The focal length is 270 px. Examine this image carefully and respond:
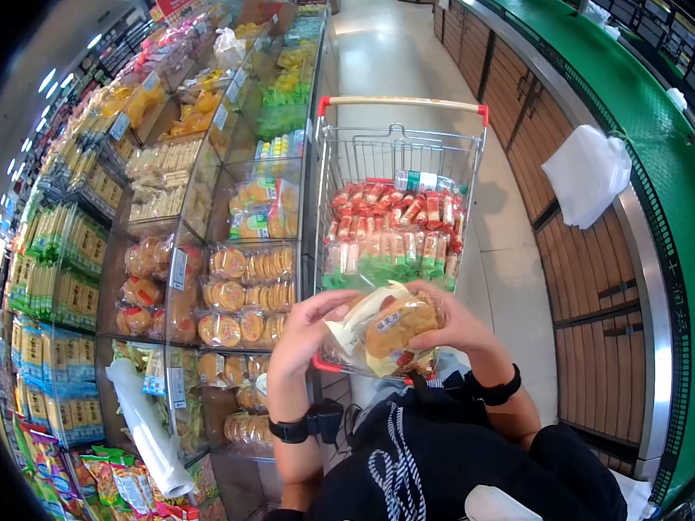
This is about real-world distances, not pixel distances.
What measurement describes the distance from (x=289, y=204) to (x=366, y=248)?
324mm

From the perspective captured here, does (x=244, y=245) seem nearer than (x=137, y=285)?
No

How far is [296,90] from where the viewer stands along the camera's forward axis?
3.609ft

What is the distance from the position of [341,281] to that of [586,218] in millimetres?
965

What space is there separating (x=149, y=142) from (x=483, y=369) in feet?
3.85

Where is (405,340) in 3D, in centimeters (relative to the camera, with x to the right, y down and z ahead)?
(6.1, 8.6, 27.4)

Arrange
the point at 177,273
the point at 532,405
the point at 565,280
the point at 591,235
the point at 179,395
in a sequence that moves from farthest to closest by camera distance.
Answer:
1. the point at 565,280
2. the point at 591,235
3. the point at 177,273
4. the point at 179,395
5. the point at 532,405

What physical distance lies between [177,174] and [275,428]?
2.316 feet

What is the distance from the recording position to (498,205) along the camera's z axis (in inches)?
57.73

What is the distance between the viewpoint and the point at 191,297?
2.117 ft

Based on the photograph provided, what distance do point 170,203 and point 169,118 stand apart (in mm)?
494

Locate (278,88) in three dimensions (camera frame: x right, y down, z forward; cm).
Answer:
(-37.5, -88.8, 114.9)

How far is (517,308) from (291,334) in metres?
1.54

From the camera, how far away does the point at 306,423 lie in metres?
0.30

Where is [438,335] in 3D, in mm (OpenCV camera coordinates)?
(96, 80, 266)

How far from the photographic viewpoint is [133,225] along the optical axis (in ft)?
2.04

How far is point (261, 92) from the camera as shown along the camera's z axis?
1.11 meters

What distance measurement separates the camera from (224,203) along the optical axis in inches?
33.19

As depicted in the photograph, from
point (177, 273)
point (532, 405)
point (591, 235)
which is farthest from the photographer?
point (591, 235)

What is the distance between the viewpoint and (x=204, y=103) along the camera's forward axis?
74.4cm

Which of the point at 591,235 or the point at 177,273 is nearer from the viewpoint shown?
the point at 177,273

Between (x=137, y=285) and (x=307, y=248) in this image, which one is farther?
(x=307, y=248)

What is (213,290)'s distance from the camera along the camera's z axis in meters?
0.68
